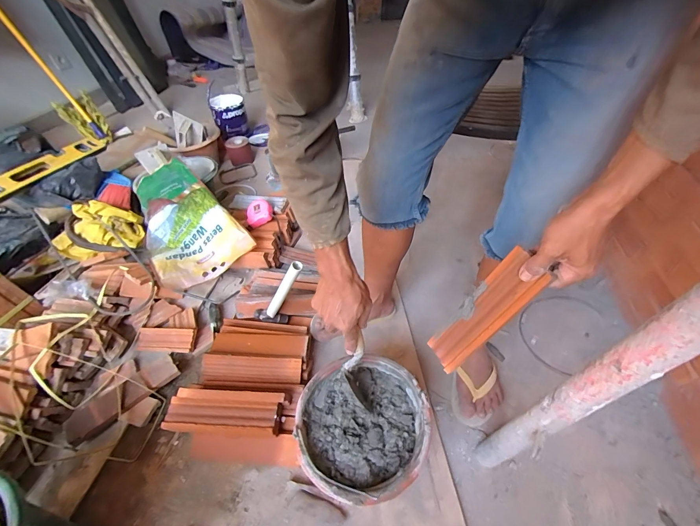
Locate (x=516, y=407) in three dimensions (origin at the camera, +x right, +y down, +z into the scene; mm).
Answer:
(386, 334, 728)

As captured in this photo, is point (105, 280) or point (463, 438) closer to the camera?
point (463, 438)

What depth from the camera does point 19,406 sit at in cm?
63.4

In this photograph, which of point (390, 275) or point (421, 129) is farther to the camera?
point (390, 275)

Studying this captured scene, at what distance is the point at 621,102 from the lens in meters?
0.39

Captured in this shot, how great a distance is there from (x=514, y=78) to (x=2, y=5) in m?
2.17

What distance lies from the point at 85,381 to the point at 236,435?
1.423ft

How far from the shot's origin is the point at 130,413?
0.71m

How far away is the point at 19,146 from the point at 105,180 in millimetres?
244

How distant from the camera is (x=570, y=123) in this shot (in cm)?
42.4

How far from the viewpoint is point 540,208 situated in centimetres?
49.1

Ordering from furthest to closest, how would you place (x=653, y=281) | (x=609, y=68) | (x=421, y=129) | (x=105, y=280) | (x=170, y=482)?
(x=105, y=280) > (x=653, y=281) > (x=170, y=482) > (x=421, y=129) > (x=609, y=68)

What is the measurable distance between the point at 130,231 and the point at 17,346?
1.403ft

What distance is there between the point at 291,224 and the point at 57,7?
5.952ft

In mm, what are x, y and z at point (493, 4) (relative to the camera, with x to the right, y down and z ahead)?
(176, -316, 385)

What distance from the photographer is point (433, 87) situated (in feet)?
1.55

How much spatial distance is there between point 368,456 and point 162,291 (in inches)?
28.23

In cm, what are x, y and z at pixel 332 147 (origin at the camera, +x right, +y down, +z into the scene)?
(-2.3, -15.0, 40.8)

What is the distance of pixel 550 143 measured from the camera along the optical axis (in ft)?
1.47

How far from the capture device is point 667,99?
0.29 metres

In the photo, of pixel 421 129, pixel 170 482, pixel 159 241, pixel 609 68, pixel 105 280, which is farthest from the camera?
pixel 159 241

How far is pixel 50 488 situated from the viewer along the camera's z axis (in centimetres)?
63.4

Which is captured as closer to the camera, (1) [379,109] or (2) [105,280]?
(1) [379,109]
